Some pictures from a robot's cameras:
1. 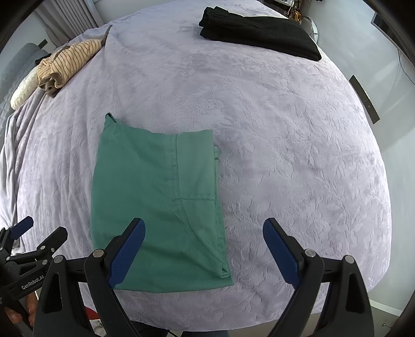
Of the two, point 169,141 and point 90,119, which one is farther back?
point 90,119

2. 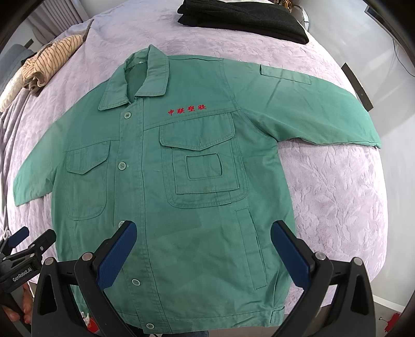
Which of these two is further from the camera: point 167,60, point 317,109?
point 167,60

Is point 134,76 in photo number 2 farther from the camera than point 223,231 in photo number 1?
Yes

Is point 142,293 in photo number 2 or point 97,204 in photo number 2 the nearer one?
point 142,293 in photo number 2

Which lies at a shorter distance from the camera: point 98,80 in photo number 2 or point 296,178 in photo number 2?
point 296,178 in photo number 2

